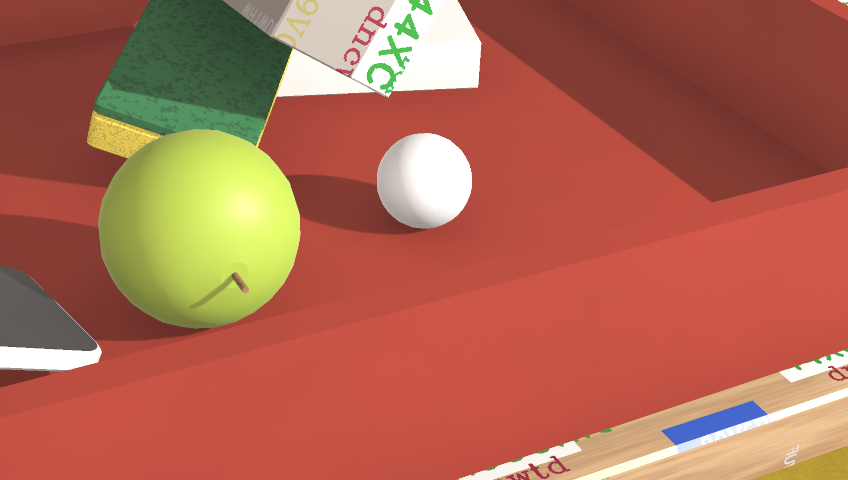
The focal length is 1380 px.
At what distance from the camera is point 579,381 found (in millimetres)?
462

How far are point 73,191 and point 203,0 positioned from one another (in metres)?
0.113

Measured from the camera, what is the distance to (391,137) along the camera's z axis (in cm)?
65.2

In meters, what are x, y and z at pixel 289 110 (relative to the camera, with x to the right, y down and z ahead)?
(-0.065, -0.063, 0.670)

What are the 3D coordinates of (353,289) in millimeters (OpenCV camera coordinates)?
(-28, 19, 542)

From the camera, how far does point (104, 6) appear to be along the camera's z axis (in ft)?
2.407

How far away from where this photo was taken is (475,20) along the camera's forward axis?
77.4cm

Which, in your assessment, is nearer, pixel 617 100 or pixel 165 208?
pixel 165 208

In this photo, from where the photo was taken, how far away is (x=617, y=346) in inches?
18.20

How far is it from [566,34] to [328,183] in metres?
0.213

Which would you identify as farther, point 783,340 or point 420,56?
point 420,56

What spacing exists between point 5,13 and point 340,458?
1.271ft

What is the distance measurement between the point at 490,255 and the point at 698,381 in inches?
4.40

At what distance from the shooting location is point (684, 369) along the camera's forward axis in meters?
0.486

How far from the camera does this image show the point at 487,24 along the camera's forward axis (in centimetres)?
77.0

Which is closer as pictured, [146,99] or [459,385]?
[459,385]

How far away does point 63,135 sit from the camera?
0.638m
